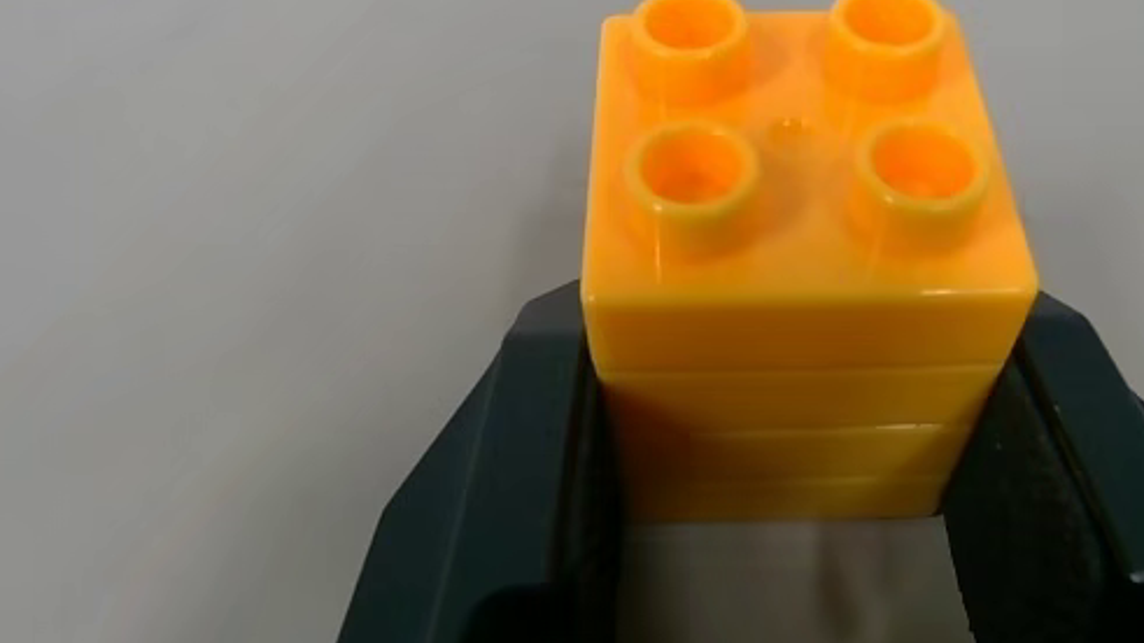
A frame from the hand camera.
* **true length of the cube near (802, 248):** 0.047 m
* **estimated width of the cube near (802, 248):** 0.032 m
